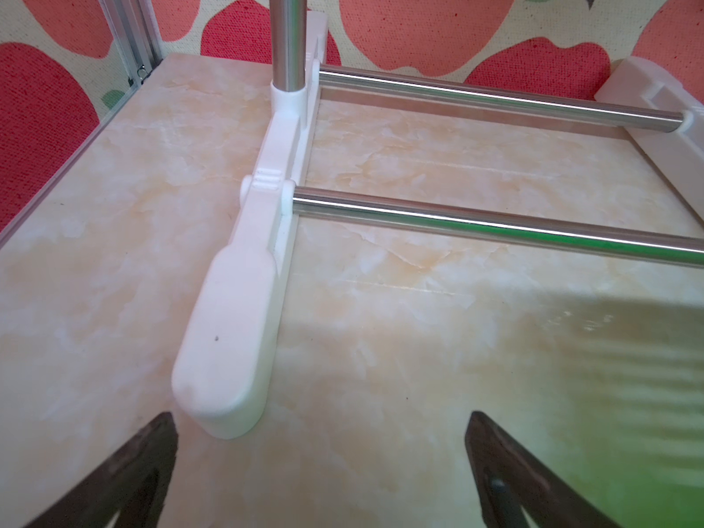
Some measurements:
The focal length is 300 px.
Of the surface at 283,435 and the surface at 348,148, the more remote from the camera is the surface at 348,148.
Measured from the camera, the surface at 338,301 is 18.2 centimetres away.
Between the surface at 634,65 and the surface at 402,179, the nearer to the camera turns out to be the surface at 402,179.
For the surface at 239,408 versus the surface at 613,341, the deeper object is the surface at 613,341.
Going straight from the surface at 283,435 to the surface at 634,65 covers 48.9 centimetres.
